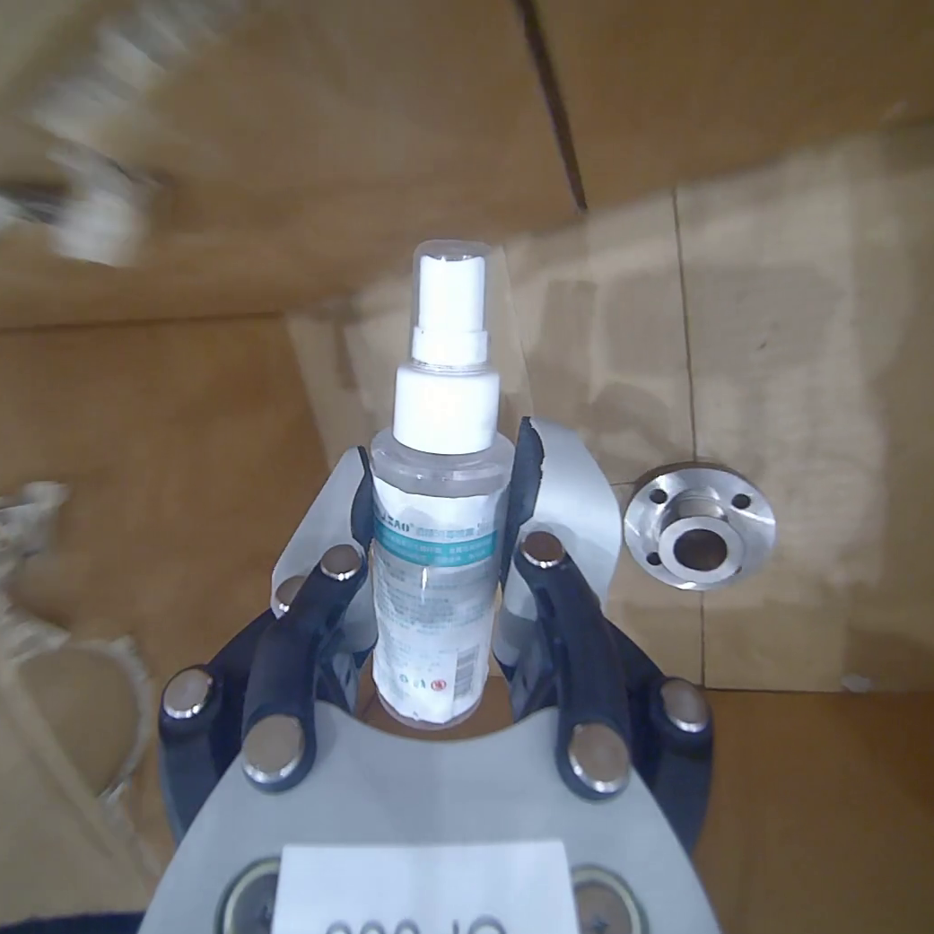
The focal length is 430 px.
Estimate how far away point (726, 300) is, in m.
0.148
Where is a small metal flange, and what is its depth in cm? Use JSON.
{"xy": [699, 528], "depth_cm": 15.7}
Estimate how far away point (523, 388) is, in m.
0.186
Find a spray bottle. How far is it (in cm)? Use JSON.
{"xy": [444, 462], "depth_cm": 10.0}
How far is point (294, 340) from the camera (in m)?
0.217
